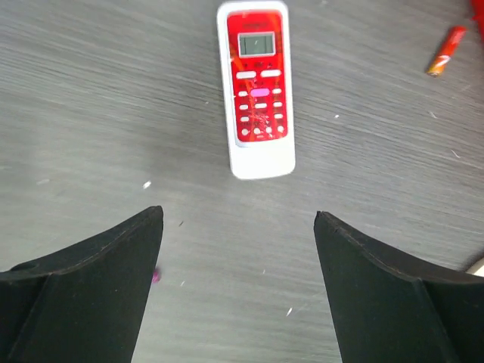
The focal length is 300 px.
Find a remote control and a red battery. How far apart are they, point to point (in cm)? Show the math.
Remote control: at (257, 86), depth ≈ 22.6 cm
Red battery: at (446, 51), depth ≈ 25.1 cm
Gap across the image ≈ 16.8 cm
Depth gap = 25.1 - 22.6 = 2.5 cm
Straight-line distance = sqrt(gap across the image^2 + depth gap^2) = sqrt(16.8^2 + 2.5^2) = 17.0 cm
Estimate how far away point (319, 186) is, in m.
0.269
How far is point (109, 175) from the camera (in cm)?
23.9
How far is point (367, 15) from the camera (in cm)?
24.3
